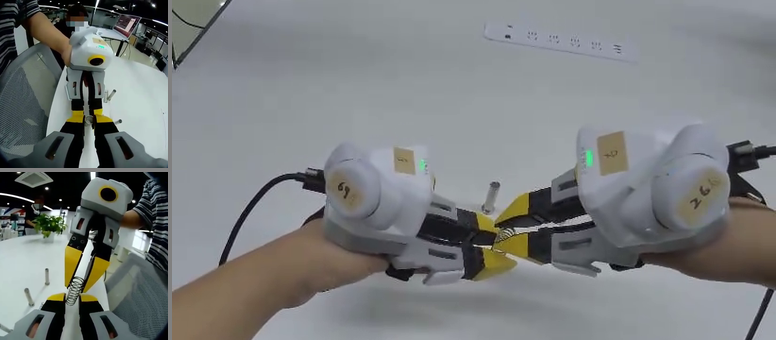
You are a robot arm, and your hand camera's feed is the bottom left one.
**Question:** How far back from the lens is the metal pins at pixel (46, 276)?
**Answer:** 20.0 cm

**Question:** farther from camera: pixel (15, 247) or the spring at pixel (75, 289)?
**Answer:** Pixel (15, 247)

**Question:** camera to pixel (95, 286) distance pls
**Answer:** 25.8 cm

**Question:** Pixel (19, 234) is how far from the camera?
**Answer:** 331.6 cm

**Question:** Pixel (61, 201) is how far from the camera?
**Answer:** 356.8 cm

